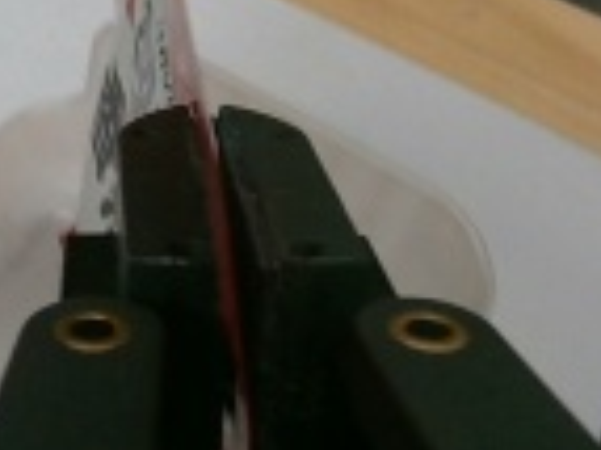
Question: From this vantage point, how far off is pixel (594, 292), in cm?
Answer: 34

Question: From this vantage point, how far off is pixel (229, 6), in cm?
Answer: 37

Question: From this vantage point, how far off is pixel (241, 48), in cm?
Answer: 36

